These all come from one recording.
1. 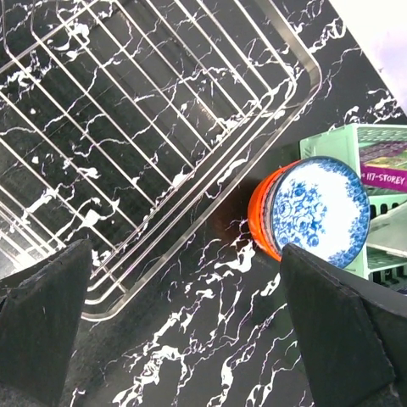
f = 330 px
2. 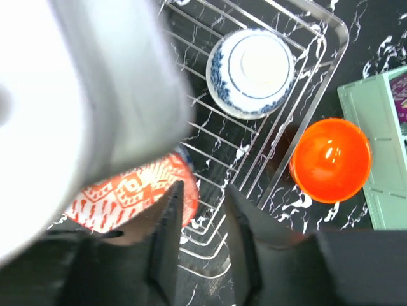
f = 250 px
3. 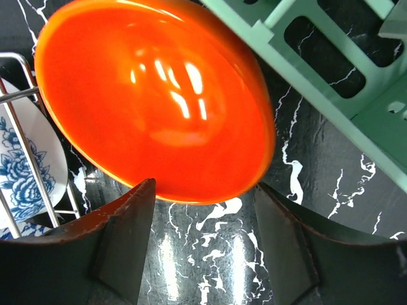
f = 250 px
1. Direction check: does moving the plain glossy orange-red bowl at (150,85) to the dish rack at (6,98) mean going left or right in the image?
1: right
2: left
2
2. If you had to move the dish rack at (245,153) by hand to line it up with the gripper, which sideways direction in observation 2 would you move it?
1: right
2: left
2
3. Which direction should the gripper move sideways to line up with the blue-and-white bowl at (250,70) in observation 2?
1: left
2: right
2
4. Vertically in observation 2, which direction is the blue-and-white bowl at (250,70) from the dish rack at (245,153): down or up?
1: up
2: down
1
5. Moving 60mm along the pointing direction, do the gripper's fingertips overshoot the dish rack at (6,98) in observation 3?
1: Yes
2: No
1
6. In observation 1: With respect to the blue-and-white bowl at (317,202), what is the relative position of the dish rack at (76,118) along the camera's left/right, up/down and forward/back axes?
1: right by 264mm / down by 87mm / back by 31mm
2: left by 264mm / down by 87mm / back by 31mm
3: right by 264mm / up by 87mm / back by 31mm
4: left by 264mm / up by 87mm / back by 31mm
4
